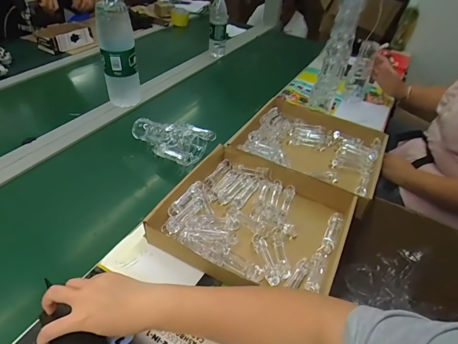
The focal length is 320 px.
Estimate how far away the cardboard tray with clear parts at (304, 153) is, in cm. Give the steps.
Opposite edges: (242, 127), (377, 179)
True span ≈ 35.8 cm
Span in the image = sqrt((377 - 242)^2 + (179 - 127)^2) = 145 px
Depth = focal length * true span / span in the image = 320 * 35.8 / 145 = 79.0 cm
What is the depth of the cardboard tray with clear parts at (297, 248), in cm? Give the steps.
Opposite edges: (149, 212), (333, 281)
True span ≈ 36.4 cm
Span in the image = sqrt((333 - 149)^2 + (281 - 212)^2) = 197 px
Depth = focal length * true span / span in the image = 320 * 36.4 / 197 = 59.1 cm
